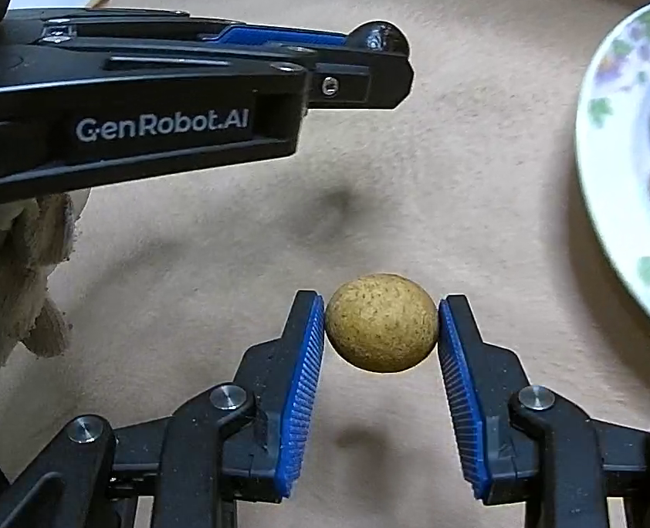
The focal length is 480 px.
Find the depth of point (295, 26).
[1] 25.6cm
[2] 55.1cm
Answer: 1
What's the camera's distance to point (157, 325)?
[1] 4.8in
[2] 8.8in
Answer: 2
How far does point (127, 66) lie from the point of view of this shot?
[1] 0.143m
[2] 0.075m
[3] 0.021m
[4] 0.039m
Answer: 2
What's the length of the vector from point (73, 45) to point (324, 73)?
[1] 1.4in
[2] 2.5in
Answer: 2
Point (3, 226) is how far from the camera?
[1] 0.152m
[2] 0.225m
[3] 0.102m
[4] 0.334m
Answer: 3
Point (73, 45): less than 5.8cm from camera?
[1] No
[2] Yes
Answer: 1
